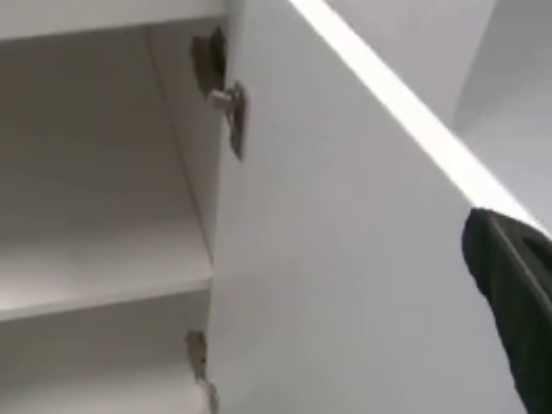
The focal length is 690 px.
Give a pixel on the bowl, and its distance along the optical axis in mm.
no bowl in this image
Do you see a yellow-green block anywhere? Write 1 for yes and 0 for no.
0
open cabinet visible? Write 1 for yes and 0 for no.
1
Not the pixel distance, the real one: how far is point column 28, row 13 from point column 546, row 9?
approximately 1615 mm
